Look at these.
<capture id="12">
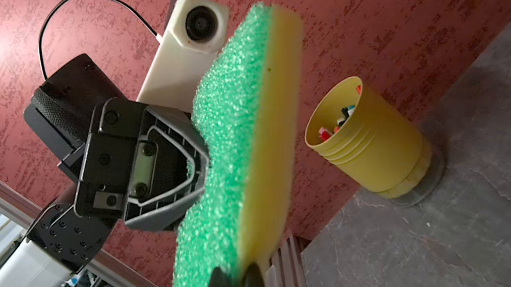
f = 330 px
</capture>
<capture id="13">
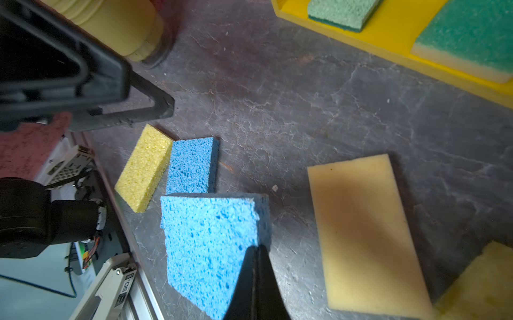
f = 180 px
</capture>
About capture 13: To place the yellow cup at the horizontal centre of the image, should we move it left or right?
right
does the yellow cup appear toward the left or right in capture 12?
right
